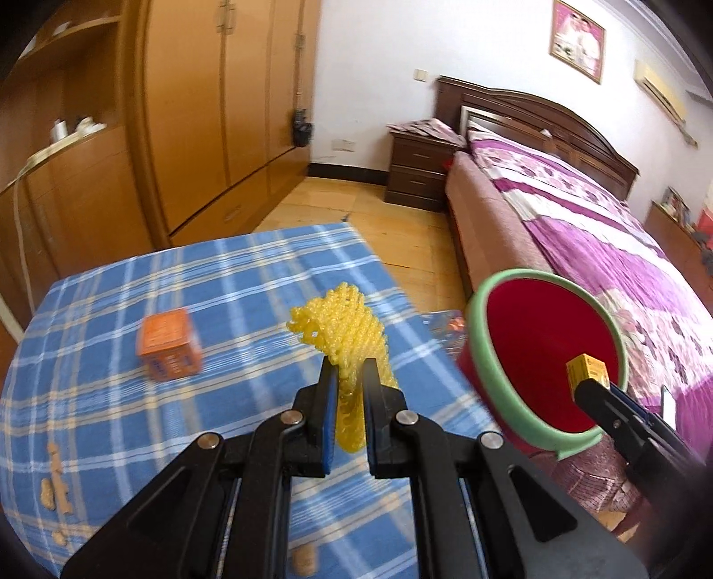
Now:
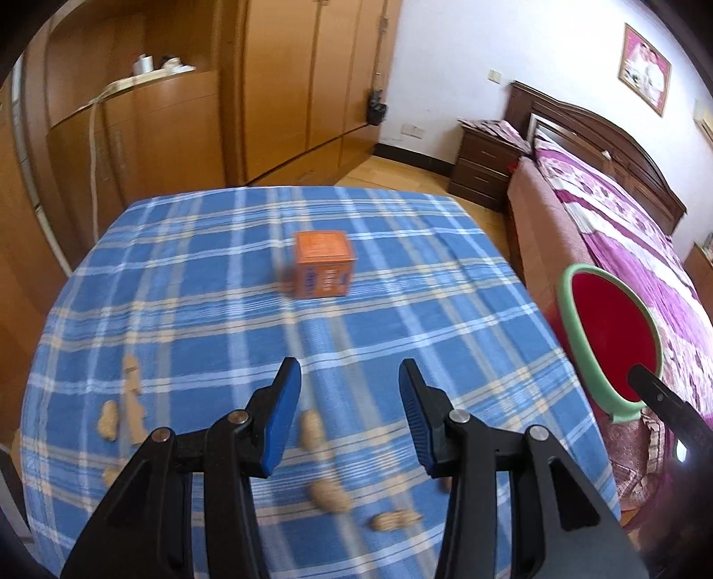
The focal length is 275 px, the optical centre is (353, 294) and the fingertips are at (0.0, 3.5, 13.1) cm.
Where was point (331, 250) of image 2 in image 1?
[168, 335]
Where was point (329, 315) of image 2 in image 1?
[183, 396]
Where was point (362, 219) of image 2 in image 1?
[233, 276]
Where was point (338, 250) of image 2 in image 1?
[174, 334]
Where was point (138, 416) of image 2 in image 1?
[63, 492]
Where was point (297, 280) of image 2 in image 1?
[148, 367]
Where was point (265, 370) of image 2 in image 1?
[135, 454]
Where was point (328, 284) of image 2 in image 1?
[175, 367]
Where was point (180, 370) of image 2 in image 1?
[82, 453]
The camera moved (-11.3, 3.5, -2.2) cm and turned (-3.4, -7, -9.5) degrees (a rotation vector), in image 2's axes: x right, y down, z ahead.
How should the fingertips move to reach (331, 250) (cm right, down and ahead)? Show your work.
Match in image 1: (168, 335)
Lens distortion: too large to triangulate
Estimated depth ≈ 22.8 cm
Right of the camera ≈ -1.8 cm
Down from the camera ≈ -3.8 cm
From the fingertips = (right, down, depth) - fingertips = (-1.8, -3.8, 22.8) - (0.0, 3.5, 13.1) = (-1.8, -7.3, 9.7) cm
Between the fingers? no
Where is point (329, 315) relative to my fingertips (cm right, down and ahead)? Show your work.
Match in image 1: (183, 396)
Lens distortion: too large to triangulate
Estimated depth ≈ 23.7 cm
Right of the camera = (x - centre x) × depth / focal length = (329 - 353) × 23.7 / 275 = -2.1 cm
Down from the camera = (y - centre y) × depth / focal length = (315 - 294) × 23.7 / 275 = 1.8 cm
From the fingertips = (right, down, depth) - fingertips = (-2.1, 1.8, 23.7) - (0.0, 3.5, 13.1) = (-2.1, -1.7, 10.6) cm
Between the fingers? no
